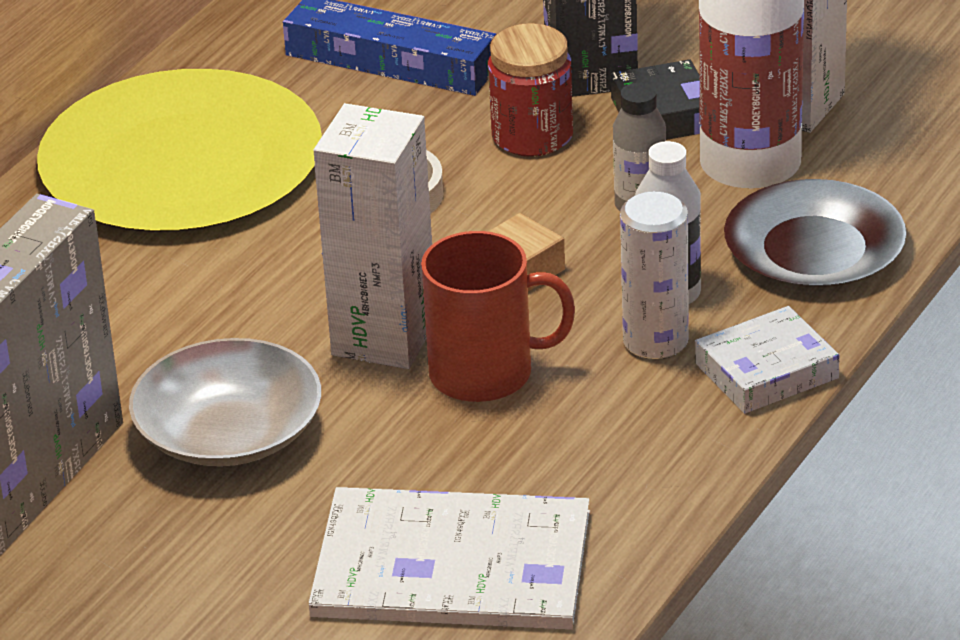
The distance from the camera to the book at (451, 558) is 2.55 m.
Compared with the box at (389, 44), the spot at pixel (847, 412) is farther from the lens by 0.66 m.
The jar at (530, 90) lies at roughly 2.94 m from the camera.
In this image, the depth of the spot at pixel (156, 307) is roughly 2.83 m.
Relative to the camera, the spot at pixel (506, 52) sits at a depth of 2.94 m.
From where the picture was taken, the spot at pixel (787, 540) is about 3.56 m away.
